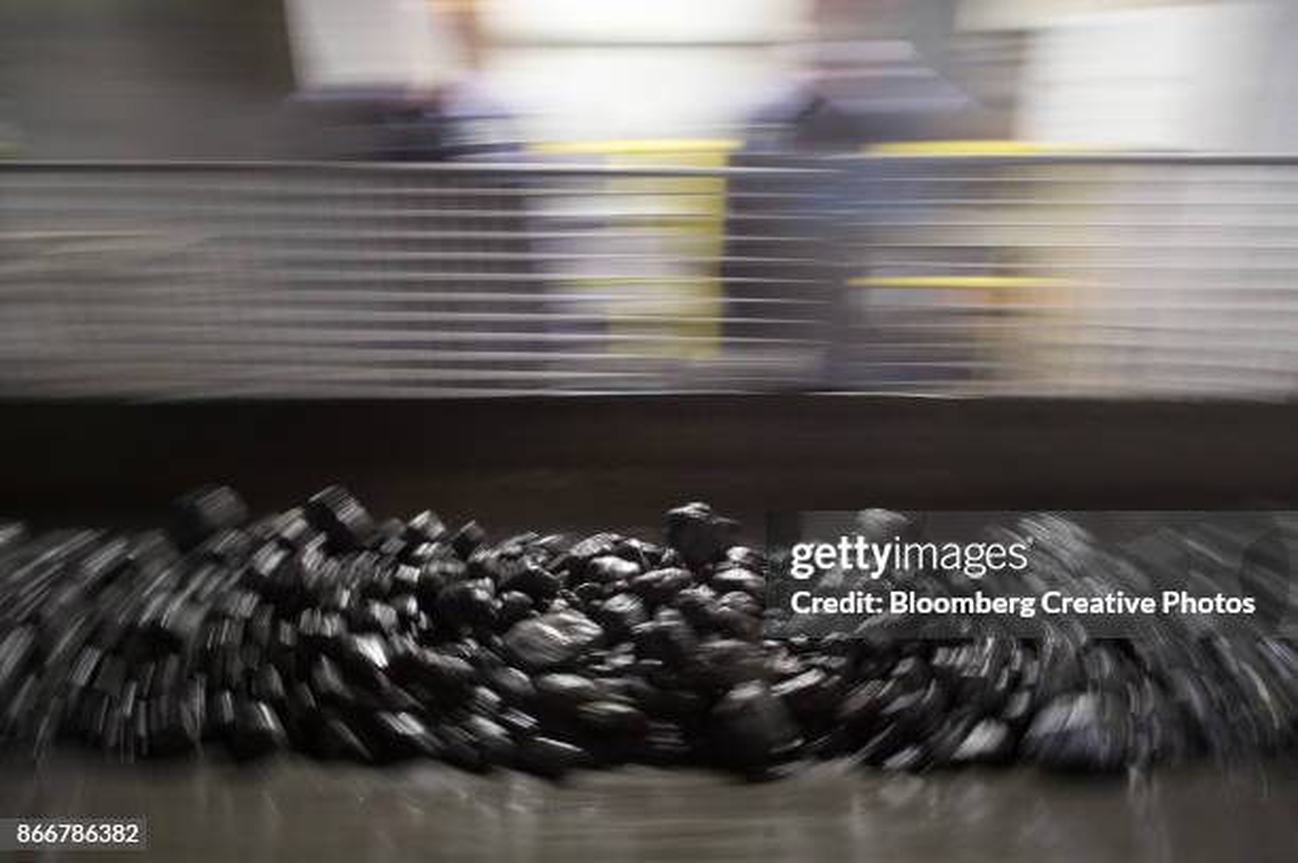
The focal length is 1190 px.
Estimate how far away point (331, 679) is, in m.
1.647
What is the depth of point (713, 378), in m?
1.641
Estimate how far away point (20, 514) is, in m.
1.684
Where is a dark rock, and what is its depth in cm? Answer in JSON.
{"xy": [552, 639], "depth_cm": 165.3}
